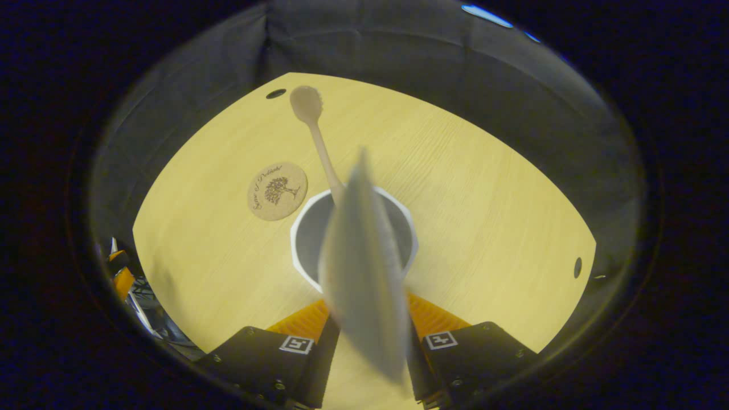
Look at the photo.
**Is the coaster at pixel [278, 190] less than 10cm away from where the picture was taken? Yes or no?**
No.

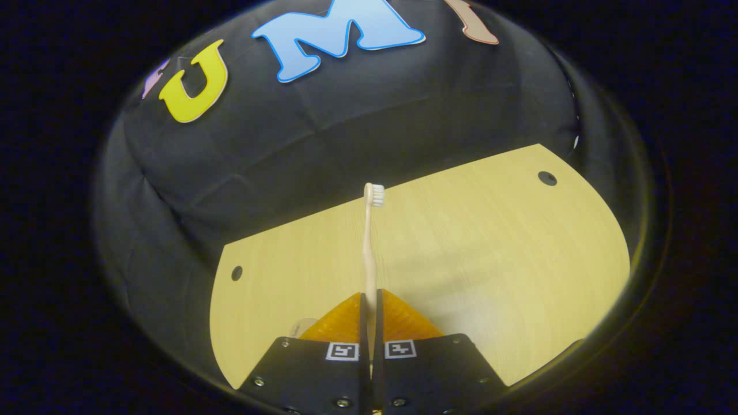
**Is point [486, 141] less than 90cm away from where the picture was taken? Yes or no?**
Yes.

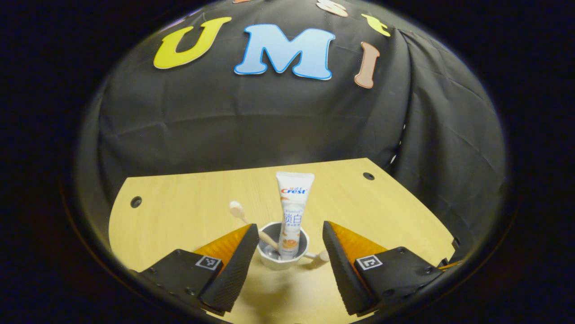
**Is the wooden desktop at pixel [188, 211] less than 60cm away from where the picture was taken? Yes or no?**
Yes.

